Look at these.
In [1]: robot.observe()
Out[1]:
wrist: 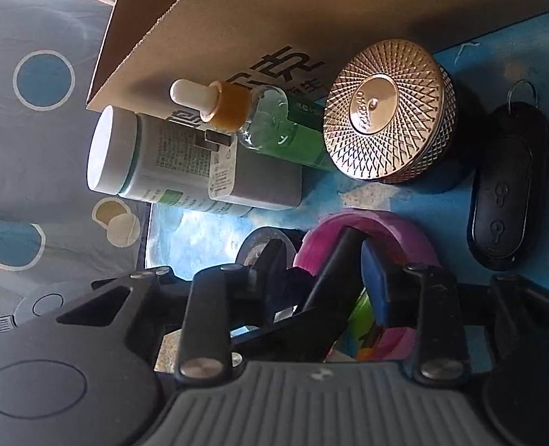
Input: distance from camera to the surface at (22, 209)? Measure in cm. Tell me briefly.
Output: Approximately 112.0 centimeters.
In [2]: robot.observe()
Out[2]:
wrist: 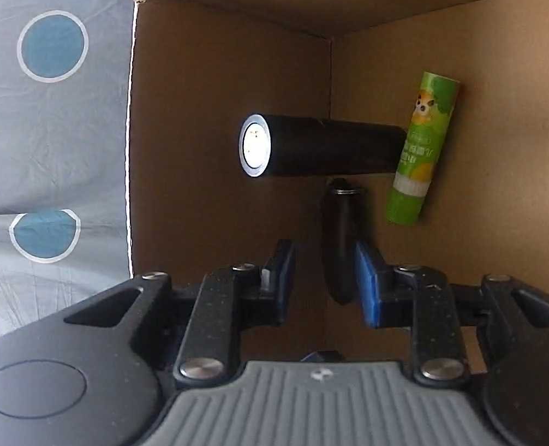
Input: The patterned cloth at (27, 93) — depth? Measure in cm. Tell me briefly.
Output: Roughly 98.9 centimeters from the viewpoint.
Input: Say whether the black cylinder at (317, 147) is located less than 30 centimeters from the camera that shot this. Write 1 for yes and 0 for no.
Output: 1
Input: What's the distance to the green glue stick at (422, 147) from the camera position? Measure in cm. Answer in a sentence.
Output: The depth is 16.4 centimeters.
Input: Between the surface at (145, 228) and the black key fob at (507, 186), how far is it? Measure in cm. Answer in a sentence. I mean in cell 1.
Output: It's about 137.2 centimeters.
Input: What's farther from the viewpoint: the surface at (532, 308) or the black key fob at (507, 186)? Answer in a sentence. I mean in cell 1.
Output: The black key fob at (507, 186) is deeper.
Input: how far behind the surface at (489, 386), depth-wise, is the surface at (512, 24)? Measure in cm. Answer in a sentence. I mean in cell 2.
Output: The surface at (512, 24) is 8.4 centimeters farther back.
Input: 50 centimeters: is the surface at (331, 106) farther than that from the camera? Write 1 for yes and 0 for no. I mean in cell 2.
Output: 0
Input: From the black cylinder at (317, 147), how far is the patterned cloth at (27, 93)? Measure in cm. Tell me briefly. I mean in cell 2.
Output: Roughly 116.6 centimeters.
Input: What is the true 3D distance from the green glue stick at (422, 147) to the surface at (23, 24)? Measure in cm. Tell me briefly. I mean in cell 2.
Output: About 123.2 centimeters apart.
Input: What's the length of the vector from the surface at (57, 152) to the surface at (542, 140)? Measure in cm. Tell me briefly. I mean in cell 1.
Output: About 136.5 centimeters apart.
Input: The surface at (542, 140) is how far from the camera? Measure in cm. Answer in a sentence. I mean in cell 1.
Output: Its depth is about 12.5 centimeters.
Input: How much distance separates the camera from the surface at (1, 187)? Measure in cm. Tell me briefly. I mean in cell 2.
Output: Maybe 99.4 centimeters.
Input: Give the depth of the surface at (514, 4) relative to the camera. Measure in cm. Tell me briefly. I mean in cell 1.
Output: 12.7 centimeters from the camera.
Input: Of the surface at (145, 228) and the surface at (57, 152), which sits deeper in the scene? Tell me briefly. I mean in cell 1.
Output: The surface at (145, 228), by depth.
